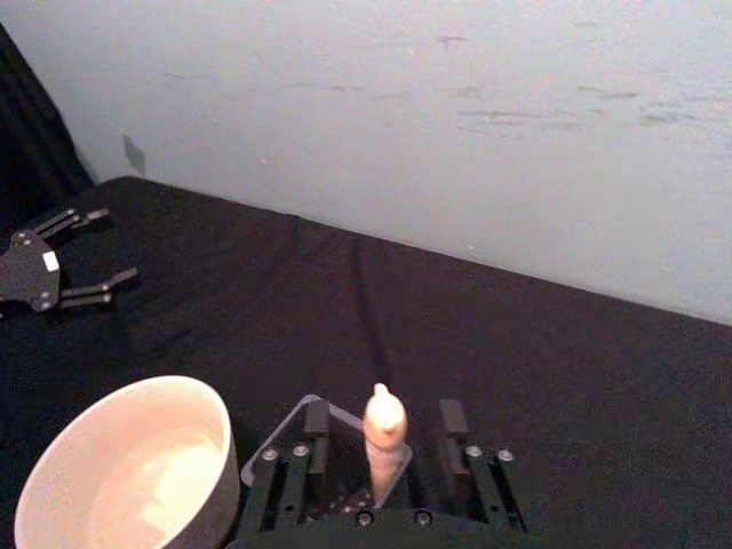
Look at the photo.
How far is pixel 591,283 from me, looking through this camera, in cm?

Roughly 42.1cm from the viewpoint.

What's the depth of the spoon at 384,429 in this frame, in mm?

It's about 159mm away.

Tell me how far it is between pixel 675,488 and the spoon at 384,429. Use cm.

Estimated: 23.7cm.

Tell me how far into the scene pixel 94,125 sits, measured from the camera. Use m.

Its depth is about 0.785m.

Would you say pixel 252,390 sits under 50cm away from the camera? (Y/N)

Y

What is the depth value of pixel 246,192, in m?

The camera is 0.649m from pixel 246,192.

